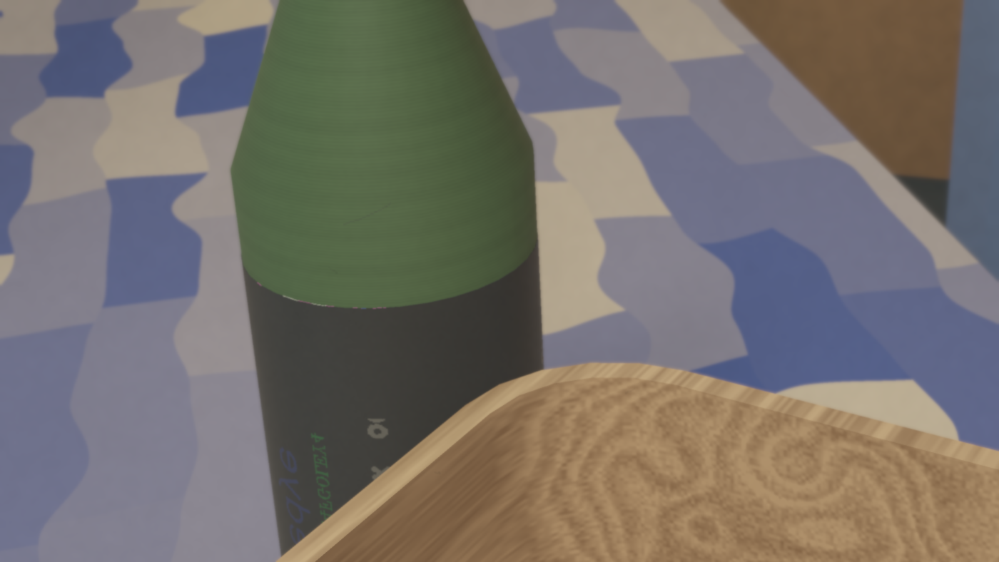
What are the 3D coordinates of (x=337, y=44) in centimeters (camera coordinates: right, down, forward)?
(-2.5, -3.6, 25.0)

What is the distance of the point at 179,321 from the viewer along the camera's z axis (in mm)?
463

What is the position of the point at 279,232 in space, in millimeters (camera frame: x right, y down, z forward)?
(-35, -8, 259)

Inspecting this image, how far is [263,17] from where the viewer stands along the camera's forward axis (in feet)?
2.368

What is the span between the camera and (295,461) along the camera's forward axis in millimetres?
280

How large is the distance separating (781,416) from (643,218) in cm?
27.8

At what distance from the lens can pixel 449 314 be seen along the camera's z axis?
0.262 metres

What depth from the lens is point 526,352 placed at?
27.8 centimetres

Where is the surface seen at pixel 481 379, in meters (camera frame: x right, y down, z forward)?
(-0.003, 0.016, 0.270)

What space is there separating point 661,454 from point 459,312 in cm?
4.0

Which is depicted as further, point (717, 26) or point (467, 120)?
point (717, 26)

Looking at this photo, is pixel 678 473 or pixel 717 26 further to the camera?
pixel 717 26

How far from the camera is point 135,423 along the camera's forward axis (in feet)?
1.357

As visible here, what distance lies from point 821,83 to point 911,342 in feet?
8.190

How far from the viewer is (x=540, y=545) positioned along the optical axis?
256 millimetres

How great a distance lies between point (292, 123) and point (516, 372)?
5.8 centimetres

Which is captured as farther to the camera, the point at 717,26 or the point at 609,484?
the point at 717,26

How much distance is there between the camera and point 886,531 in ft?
0.764

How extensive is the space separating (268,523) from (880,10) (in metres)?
2.547

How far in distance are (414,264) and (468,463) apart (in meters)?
0.036

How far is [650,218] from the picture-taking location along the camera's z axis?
510 mm
